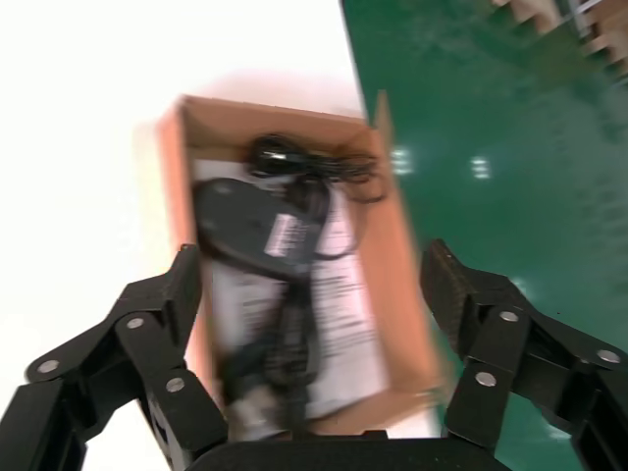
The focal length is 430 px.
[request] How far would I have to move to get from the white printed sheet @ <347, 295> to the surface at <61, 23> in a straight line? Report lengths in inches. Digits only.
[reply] 11.8
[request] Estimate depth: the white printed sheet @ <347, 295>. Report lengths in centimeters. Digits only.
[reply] 37.4
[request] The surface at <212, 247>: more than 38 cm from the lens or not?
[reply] No.
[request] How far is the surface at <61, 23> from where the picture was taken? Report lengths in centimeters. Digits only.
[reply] 28.3
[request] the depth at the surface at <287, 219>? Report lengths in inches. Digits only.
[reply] 12.9
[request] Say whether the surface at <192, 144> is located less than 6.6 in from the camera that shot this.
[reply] No.
